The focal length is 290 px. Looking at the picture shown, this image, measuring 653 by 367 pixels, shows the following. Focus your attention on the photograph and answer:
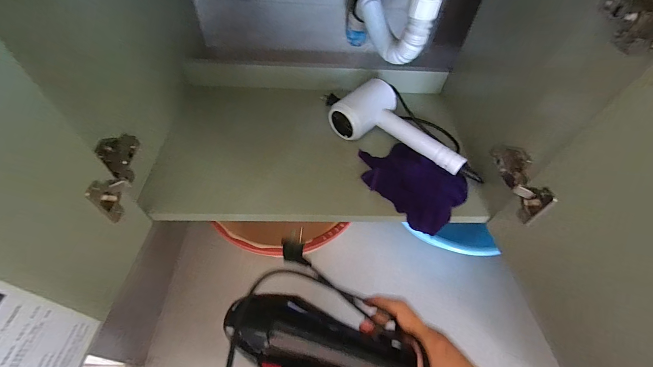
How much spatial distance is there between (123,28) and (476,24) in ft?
2.097

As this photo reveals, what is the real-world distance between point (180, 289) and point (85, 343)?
302mm

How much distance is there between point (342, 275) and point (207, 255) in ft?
1.012

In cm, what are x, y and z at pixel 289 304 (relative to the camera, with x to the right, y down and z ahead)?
(-4.6, 15.3, 36.3)

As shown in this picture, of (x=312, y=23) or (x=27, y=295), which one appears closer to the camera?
(x=27, y=295)

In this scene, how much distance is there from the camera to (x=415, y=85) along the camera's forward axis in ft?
1.991

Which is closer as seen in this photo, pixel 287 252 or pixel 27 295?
pixel 27 295

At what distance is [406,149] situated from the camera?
508mm

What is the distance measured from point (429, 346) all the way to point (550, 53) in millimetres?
539

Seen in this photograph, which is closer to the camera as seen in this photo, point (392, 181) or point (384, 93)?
point (392, 181)

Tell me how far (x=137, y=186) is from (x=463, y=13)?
702 millimetres

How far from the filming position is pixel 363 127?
496 millimetres

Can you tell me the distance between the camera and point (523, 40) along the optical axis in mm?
531

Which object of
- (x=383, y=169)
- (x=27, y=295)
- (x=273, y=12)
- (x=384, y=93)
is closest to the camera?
(x=27, y=295)

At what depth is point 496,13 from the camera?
0.547 meters

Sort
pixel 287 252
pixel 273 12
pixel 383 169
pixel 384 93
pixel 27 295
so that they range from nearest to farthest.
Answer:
pixel 27 295 → pixel 287 252 → pixel 383 169 → pixel 384 93 → pixel 273 12

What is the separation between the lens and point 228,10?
2.028ft

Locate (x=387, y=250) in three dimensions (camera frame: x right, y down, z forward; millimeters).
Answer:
(146, 162, 691)

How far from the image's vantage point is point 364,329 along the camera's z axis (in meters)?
0.321

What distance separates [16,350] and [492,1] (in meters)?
0.812

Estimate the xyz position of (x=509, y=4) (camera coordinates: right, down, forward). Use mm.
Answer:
(339, -331, 531)

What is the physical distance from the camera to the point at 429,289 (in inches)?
26.57

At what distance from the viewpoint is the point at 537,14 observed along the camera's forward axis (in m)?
0.506
